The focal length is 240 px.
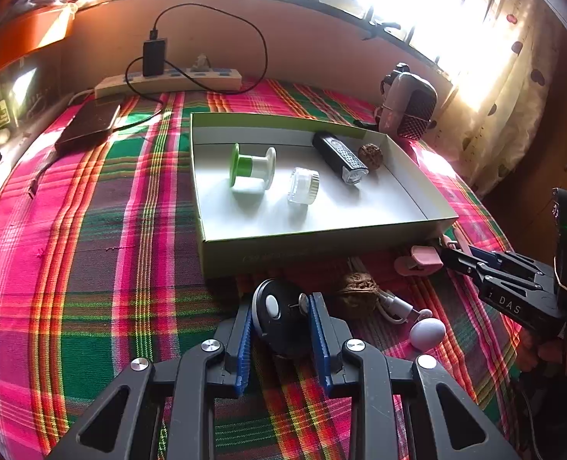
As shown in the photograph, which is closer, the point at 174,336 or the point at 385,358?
the point at 385,358

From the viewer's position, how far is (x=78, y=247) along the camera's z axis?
0.116m

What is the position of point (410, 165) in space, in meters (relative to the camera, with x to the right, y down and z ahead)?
(0.152, -0.079, 0.250)

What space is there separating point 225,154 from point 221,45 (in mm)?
353

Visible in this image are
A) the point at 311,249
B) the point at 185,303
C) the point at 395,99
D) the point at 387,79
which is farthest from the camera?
the point at 387,79

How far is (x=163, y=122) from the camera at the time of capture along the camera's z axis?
0.766ft

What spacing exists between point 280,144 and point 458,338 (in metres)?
0.256

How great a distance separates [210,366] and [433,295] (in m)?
0.184

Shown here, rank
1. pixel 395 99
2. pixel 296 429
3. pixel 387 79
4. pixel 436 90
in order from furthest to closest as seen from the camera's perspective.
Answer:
pixel 436 90 → pixel 387 79 → pixel 395 99 → pixel 296 429

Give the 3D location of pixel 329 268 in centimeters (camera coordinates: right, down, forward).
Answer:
(3.2, 2.6, 15.7)

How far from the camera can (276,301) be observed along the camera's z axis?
107mm

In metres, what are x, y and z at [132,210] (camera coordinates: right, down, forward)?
(-0.109, -0.015, 0.146)

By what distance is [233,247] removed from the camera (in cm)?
11.3

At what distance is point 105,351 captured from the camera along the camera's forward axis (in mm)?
86

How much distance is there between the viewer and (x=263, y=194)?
0.187m

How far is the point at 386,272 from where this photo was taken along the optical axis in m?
0.169

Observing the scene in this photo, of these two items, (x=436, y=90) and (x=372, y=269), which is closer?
(x=372, y=269)

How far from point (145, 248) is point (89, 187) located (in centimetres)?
9.1

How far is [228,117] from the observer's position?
201 mm

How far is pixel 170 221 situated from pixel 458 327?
9.66 inches

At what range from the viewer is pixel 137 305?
0.108 meters

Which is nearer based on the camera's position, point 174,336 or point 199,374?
point 199,374

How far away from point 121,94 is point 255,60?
28.9cm
